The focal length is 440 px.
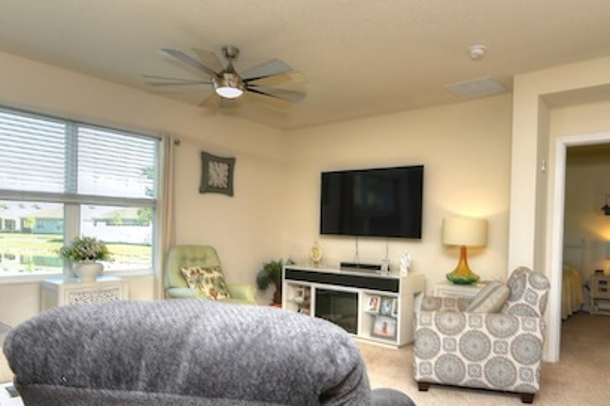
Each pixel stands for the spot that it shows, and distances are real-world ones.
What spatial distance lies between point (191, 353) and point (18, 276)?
3792 millimetres

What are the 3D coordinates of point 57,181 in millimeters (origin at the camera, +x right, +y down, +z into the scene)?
(-2173, -175, 4045)

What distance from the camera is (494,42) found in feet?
10.4

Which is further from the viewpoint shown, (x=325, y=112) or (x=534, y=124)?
(x=325, y=112)

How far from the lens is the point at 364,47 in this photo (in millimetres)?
3351

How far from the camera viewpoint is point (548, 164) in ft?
13.0

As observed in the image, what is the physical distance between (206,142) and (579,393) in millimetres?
4258

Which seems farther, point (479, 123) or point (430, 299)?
point (479, 123)

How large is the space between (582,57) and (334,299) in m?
3.22

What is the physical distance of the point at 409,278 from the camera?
4.41 metres

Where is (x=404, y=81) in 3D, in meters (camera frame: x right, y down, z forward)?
(0.92, -1.09, 4.05)

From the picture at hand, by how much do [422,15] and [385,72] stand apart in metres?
1.00

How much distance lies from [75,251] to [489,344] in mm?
3370

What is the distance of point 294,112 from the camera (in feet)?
17.2

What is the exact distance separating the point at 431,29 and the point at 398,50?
1.27 feet

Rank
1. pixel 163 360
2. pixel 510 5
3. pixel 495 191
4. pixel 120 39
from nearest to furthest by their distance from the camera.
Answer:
pixel 163 360, pixel 510 5, pixel 120 39, pixel 495 191

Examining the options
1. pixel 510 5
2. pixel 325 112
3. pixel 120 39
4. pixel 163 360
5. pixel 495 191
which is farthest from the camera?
pixel 325 112

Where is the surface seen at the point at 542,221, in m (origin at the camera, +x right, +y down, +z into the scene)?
(2.13, 0.17, 3.84)

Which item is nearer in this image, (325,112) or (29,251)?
(29,251)

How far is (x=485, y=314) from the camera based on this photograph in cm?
294

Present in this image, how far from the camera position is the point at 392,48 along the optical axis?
11.0 feet

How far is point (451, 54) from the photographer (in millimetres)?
3426

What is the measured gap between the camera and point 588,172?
6.72m
